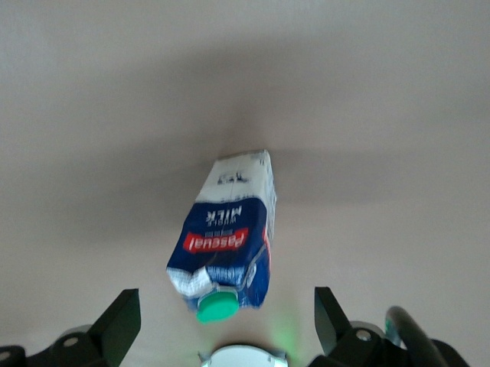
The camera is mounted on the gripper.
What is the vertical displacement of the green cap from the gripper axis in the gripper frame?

4.4 cm down

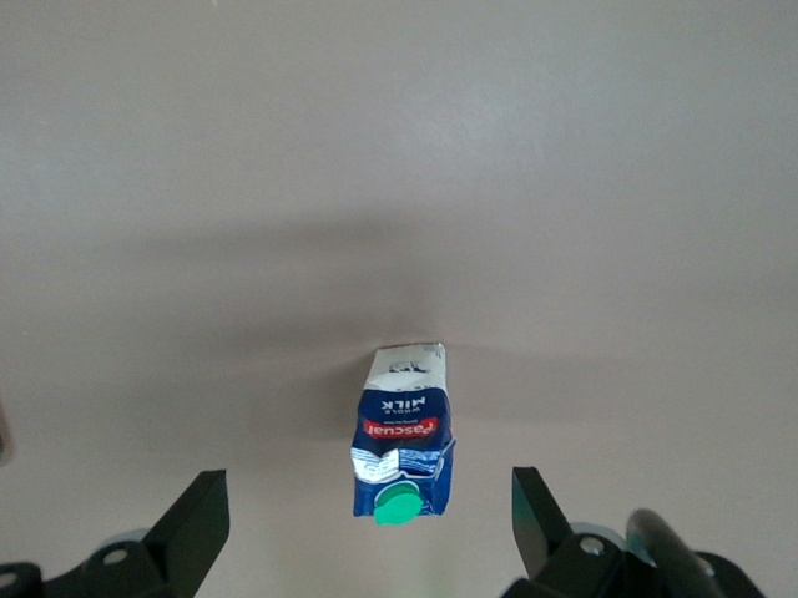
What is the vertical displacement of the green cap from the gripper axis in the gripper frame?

9.8 cm down

